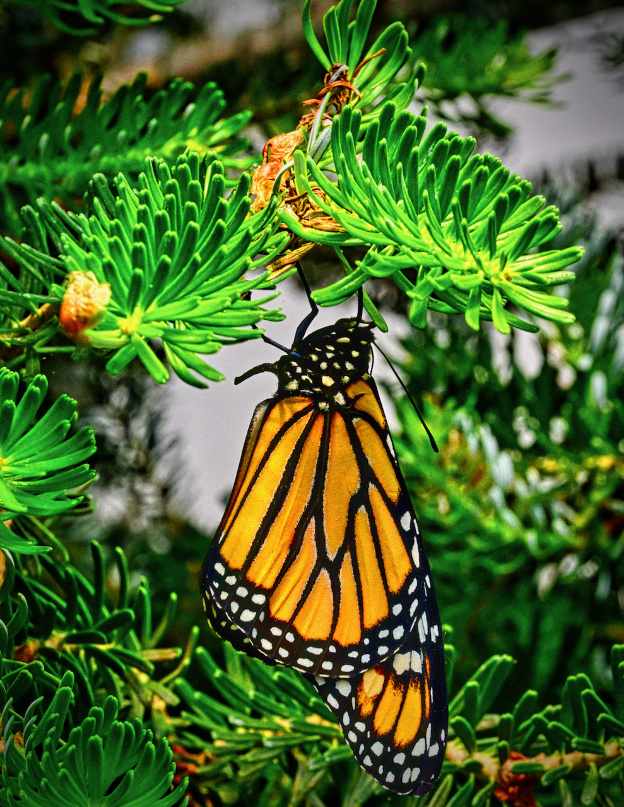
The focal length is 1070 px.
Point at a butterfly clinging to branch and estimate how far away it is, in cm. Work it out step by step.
Pixel: (335, 557)
Endpoints: (300, 328), (387, 786)
Size in the image = √((387 - 300)² + (786 - 328)²) = 466 px
Real size ≈ 5.5 cm
Distance = focal length × real size / size in the image = 1070 × 5.5 / 466 = 12.6 cm
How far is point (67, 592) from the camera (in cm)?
12.7
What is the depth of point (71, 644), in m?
0.125
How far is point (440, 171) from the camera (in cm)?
10.0
